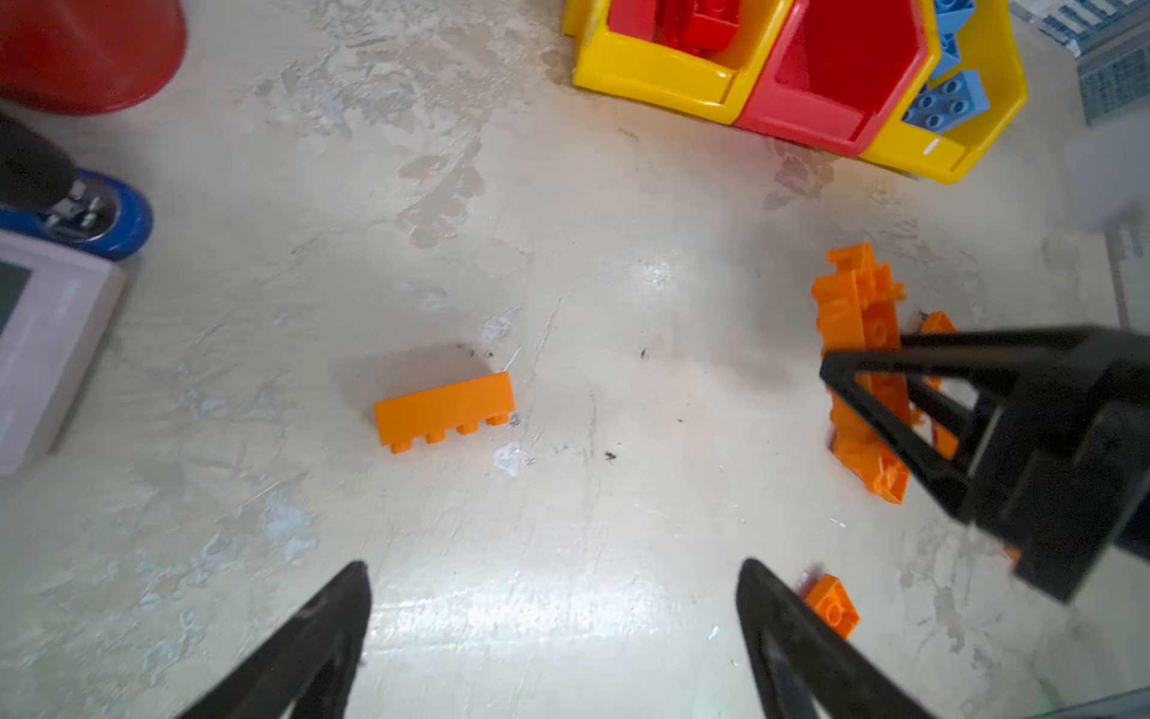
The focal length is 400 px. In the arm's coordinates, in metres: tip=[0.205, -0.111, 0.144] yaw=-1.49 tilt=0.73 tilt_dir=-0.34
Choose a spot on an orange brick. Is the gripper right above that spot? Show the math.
Orange brick: at (461, 405)
Going straight down, the gripper lands at: (474, 494)
Error right in the picture ≈ -0.013 m
Error up in the picture ≈ 0.042 m
Picture right, in the arm's axes = (cos(yaw), sin(yaw)) = (cos(-1.49), sin(-1.49)) = (0.081, -0.997)
Picture up, in the arm's axes = (-sin(yaw), cos(yaw)) = (0.997, 0.081)
Move = error right × picture right + error up × picture up = -0.013 × (0.081, -0.997) + 0.042 × (0.997, 0.081) = (0.041, 0.016) m
New position = tip + move = (0.205, -0.111) + (0.041, 0.016) = (0.246, -0.095) m
Distance to move = √(0.041² + 0.016²) = 0.044 m
Lined up (within 0.02 m)? 0.044 ≥ 0.02, so no
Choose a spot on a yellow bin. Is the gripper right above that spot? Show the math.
Yellow bin: at (632, 68)
Going straight down, the gripper lands at: (474, 494)
Error right in the picture ≈ 0.080 m
Error up in the picture ≈ 0.231 m
Picture right, in the arm's axes = (cos(yaw), sin(yaw)) = (cos(-1.49), sin(-1.49)) = (0.081, -0.997)
Picture up, in the arm's axes = (-sin(yaw), cos(yaw)) = (0.997, 0.081)
Move = error right × picture right + error up × picture up = 0.080 × (0.081, -0.997) + 0.231 × (0.997, 0.081) = (0.237, -0.061) m
New position = tip + move = (0.205, -0.111) + (0.237, -0.061) = (0.442, -0.172) m
Distance to move = √(0.237² + (-0.061)²) = 0.245 m
Lined up (within 0.02 m)? 0.245 ≥ 0.02, so no
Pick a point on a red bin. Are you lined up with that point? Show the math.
Red bin: at (90, 56)
Going straight down, the gripper lands at: (474, 494)
Error right in the picture ≈ -0.167 m
Error up in the picture ≈ 0.174 m
Picture right, in the arm's axes = (cos(yaw), sin(yaw)) = (cos(-1.49), sin(-1.49)) = (0.081, -0.997)
Picture up, in the arm's axes = (-sin(yaw), cos(yaw)) = (0.997, 0.081)
Move = error right × picture right + error up × picture up = -0.167 × (0.081, -0.997) + 0.174 × (0.997, 0.081) = (0.160, 0.181) m
New position = tip + move = (0.205, -0.111) + (0.160, 0.181) = (0.365, 0.070) m
Distance to move = √(0.160² + 0.181²) = 0.242 m
Lined up (within 0.02 m)? 0.242 ≥ 0.02, so no
